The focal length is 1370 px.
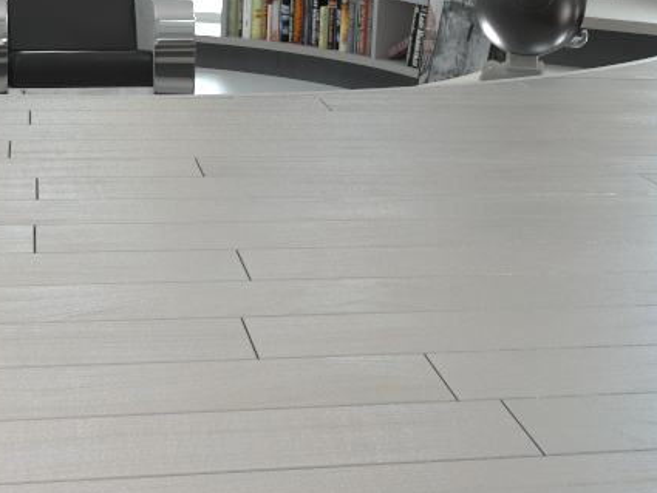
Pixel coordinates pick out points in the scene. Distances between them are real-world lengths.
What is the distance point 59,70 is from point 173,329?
3379mm

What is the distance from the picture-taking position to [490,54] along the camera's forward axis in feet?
18.2

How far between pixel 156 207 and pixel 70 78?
288 centimetres

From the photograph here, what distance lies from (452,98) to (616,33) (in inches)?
64.4

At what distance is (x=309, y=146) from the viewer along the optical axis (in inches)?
99.6

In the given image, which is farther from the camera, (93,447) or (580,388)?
(580,388)

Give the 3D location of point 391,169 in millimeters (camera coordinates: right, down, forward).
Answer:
(110, -135, 2392)

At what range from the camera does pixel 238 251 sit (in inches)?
75.2

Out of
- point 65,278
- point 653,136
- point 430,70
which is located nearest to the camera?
point 65,278

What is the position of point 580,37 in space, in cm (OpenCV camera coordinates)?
(76, -63, 409)

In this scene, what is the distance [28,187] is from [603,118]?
1.30 meters

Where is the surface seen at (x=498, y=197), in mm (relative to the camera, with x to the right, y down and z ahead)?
(278, -82, 2249)

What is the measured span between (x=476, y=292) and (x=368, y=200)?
17.4 inches

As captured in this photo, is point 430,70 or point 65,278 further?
point 430,70

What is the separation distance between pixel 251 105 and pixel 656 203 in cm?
94

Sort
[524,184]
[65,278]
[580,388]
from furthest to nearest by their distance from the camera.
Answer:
[524,184] > [65,278] > [580,388]

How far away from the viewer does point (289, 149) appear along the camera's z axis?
250 cm

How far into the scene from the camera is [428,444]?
1.36 meters

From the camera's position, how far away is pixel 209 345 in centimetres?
157

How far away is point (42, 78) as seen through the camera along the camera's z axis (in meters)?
4.82

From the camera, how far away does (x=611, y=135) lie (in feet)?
9.01

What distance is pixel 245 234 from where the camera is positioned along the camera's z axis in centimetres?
199

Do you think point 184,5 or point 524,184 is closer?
point 524,184
